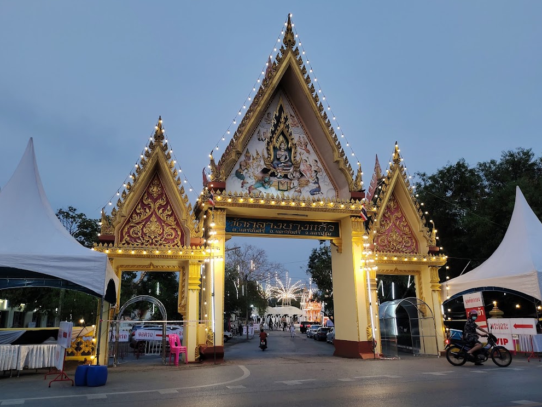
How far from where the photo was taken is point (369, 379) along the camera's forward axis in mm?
9397

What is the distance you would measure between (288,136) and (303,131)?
750 mm

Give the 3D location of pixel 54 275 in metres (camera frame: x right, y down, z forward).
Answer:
(-4.73, 1.57, 9.55)

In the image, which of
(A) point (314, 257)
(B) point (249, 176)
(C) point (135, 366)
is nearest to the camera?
(C) point (135, 366)

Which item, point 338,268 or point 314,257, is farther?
point 314,257

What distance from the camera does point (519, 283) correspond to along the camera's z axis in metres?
14.8

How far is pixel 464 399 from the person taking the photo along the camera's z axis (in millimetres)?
6914

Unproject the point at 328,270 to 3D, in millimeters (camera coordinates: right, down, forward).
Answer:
(4054, 4710, 30730)

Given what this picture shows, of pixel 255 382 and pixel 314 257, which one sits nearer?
pixel 255 382

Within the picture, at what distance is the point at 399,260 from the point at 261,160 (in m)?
6.64

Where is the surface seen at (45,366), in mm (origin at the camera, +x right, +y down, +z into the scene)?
(-5806, 4174, 11201)

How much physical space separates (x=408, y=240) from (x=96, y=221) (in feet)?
55.2

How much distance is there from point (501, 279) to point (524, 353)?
3331 mm

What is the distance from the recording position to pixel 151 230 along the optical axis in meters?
14.9

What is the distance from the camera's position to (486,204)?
21.9 m

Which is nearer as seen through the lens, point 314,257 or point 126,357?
point 126,357

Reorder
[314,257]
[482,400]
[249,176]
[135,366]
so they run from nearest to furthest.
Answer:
[482,400]
[135,366]
[249,176]
[314,257]

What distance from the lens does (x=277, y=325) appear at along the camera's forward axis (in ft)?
247

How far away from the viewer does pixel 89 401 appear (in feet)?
23.4

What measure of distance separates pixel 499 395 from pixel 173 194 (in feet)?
37.7

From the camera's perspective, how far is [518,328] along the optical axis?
1556cm

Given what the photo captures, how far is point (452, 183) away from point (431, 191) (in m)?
1.28

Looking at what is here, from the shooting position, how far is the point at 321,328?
33.8 meters
